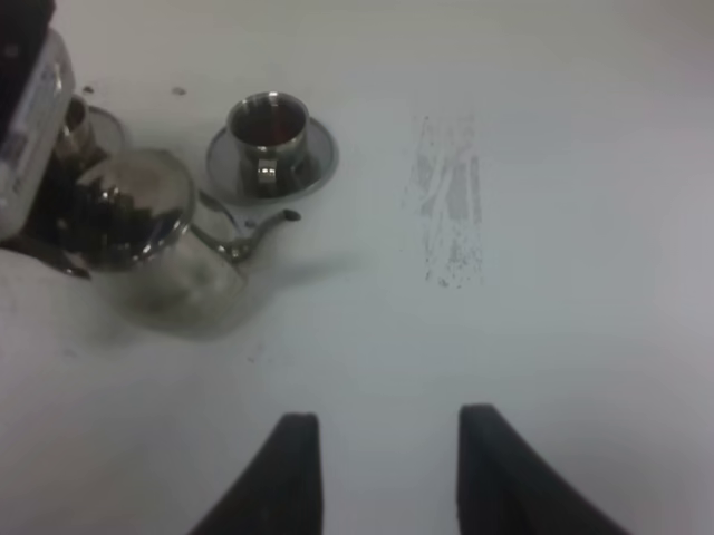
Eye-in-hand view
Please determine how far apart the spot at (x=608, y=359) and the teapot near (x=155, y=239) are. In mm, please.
264 mm.
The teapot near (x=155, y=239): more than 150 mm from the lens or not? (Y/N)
Y.
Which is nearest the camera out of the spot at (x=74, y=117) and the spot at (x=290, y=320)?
The spot at (x=290, y=320).
